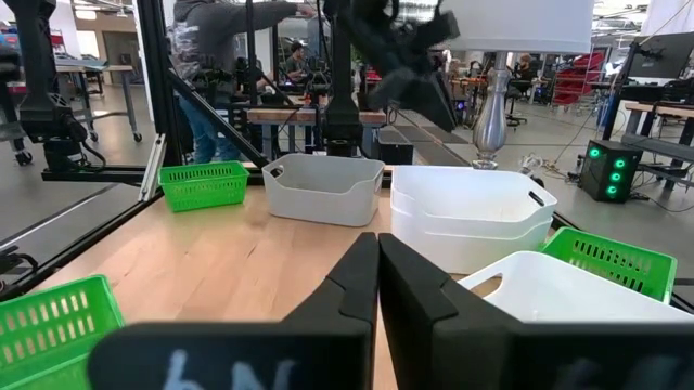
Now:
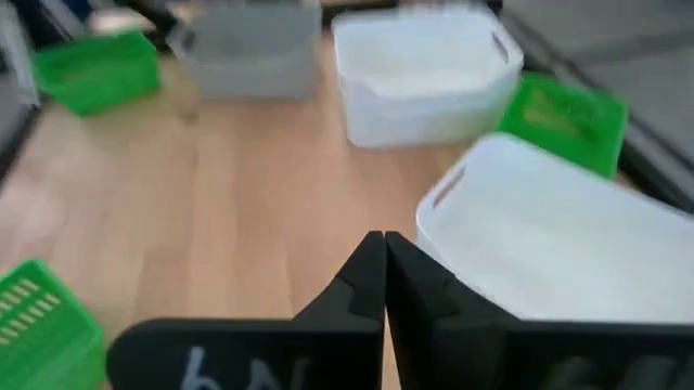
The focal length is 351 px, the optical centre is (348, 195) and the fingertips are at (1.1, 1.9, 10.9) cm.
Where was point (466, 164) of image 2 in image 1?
[503, 270]
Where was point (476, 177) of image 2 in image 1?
[514, 284]
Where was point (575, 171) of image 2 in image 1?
[607, 283]
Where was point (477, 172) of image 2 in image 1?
[514, 280]
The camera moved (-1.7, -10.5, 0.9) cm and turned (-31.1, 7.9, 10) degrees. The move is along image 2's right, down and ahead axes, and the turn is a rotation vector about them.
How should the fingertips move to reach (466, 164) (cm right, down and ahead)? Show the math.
Match in image 1: (503, 270)
Lens distortion: small
Corrected for the turn = (503, 270) rotated by (31.1, -7.9, -10) degrees = (447, 51)
Disparity in y = 51 - 164 = -113 px
Pixels from centre = 51 - 195 = -144 px
Depth = (focal length · move down - pixels from centre · move ahead) / disparity = (351 · (-10.5) - (-144) · 0.9) / (-113) = (-3685.5 - (-129.6)) / (-113) = -3555.9 / (-113) = 31.5 cm
Right of the camera = (x - centre x) · depth / focal length = (466 - 348) · 31.5 / 351 = 10.6 cm
Down from the camera = (y - centre y) · depth / focal length = (164 - 195) · 31.5 / 351 = -2.8 cm
From the fingertips = (right, down, depth) - fingertips = (10.6, -2.8, 31.5) - (1.1, 1.9, 10.9) = (9.5, -4.7, 20.6) cm
Between the fingers? no
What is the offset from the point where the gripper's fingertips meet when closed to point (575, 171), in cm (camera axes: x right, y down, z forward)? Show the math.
Match in image 1: (607, 283)
Lens distortion: small
Corrected for the turn = (607, 283) rotated by (31.1, -7.9, -10) degrees = (542, 47)
Disparity in y = 47 - 171 = -124 px
Pixels from centre = 47 - 195 = -148 px
Depth = (focal length · move down - pixels from centre · move ahead) / disparity = (351 · (-10.5) - (-148) · 0.9) / (-124) = (-3685.5 - (-133.2)) / (-124) = -3552.3 / (-124) = 28.6 cm
Right of the camera = (x - centre x) · depth / focal length = (575 - 348) · 28.6 / 351 = 18.5 cm
Down from the camera = (y - centre y) · depth / focal length = (171 - 195) · 28.6 / 351 = -2.0 cm
From the fingertips = (right, down, depth) - fingertips = (18.5, -2.0, 28.6) - (1.1, 1.9, 10.9) = (17.4, -3.9, 17.7) cm
Between the fingers? no
